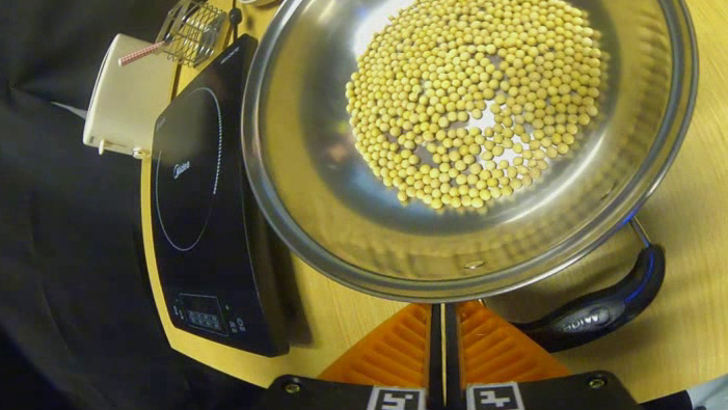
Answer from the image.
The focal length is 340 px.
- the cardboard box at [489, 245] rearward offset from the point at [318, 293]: not in this picture
